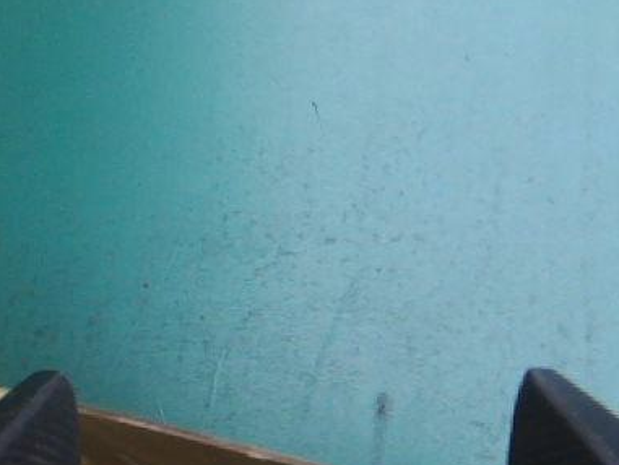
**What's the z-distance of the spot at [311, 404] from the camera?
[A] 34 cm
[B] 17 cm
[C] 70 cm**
[A] 34 cm

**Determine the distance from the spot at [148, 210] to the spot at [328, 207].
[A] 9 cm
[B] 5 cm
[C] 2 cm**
[A] 9 cm

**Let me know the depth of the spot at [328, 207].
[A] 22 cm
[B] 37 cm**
[B] 37 cm

